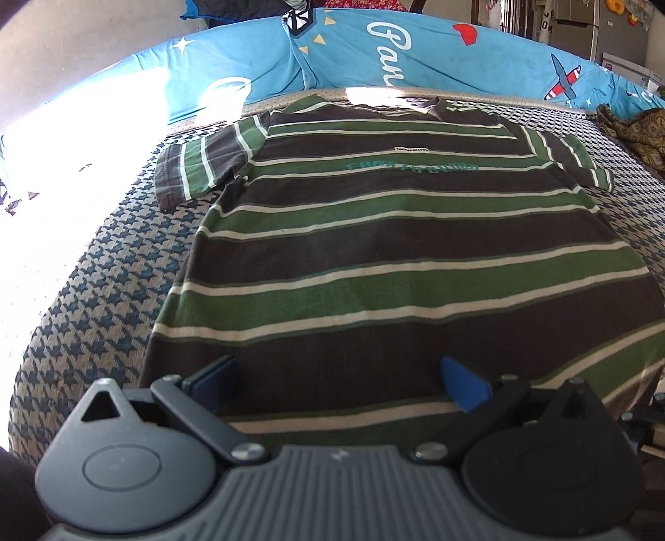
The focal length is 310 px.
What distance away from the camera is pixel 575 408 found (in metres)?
0.073

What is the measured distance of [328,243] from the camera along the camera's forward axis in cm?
20.7

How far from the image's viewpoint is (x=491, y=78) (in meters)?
0.476

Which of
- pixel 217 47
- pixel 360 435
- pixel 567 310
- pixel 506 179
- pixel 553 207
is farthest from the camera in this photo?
pixel 217 47

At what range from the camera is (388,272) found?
0.602ft

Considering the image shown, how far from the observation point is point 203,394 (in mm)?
102

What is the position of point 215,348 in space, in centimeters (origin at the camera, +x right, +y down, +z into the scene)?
(-6.7, 3.2, 15.5)

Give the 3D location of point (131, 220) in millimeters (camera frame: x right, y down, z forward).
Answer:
(-212, -69, 260)

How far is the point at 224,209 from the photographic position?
237 millimetres

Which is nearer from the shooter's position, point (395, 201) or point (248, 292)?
point (248, 292)

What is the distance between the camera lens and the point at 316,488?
1.97 inches

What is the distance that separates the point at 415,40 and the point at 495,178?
0.379 m

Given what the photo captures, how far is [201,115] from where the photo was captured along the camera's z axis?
42.0 cm

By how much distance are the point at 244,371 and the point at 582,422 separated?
0.144 metres

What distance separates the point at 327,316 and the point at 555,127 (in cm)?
55.9

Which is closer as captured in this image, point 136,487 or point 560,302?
point 136,487

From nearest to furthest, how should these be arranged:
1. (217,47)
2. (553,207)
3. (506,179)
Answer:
(553,207)
(506,179)
(217,47)

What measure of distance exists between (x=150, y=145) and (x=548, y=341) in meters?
0.551

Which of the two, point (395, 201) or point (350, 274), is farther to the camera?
point (395, 201)

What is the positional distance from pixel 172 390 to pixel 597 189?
45.2 centimetres

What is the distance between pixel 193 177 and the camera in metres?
0.294

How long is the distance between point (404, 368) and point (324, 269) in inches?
3.12

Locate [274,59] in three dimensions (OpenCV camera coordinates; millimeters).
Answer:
(-110, -382, 409)
